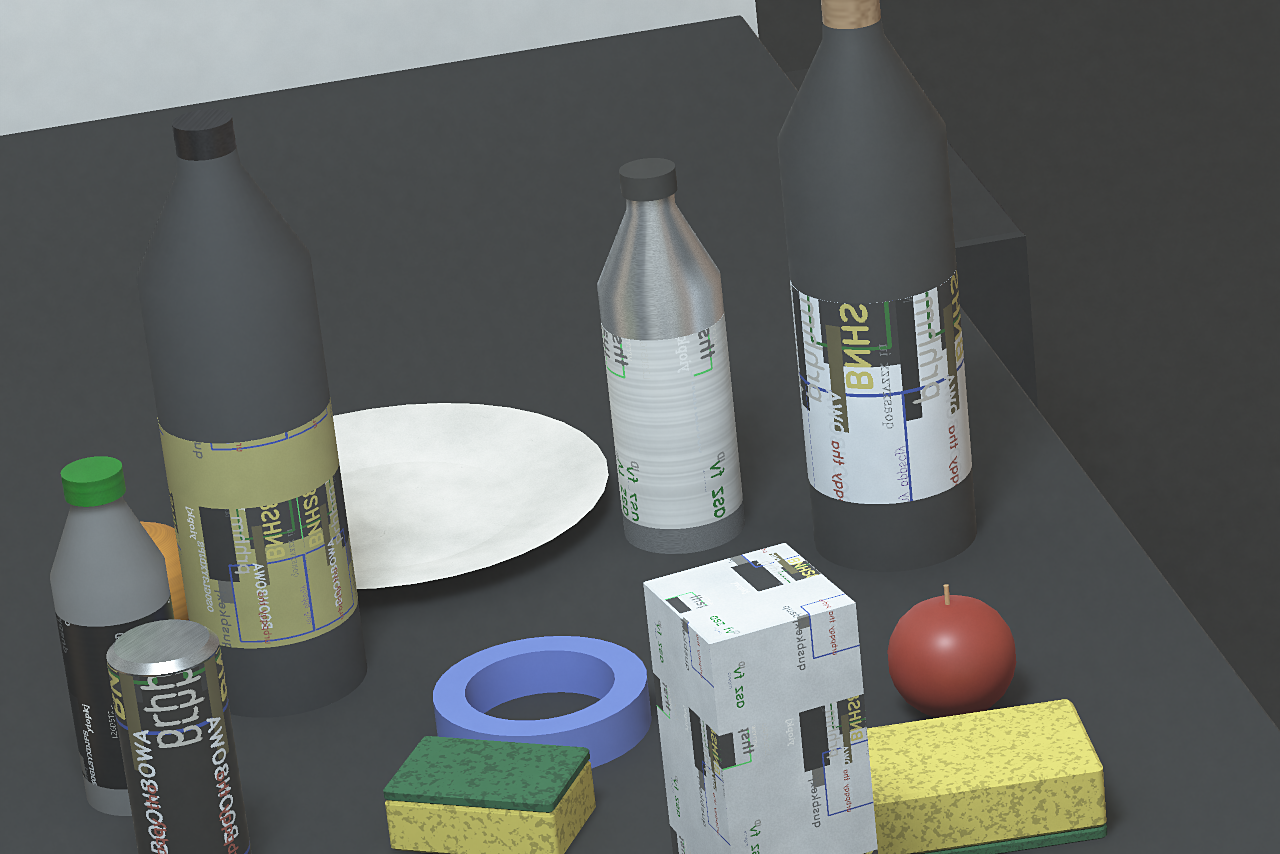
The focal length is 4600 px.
The sponge at (986, 782) has a depth from the camera of 2.15 meters.
Between the spot at pixel (574, 475) and the spot at pixel (1145, 446), the one lying at greater depth is the spot at pixel (1145, 446).
In camera coordinates, the spot at pixel (703, 504) has a depth of 2.48 meters.
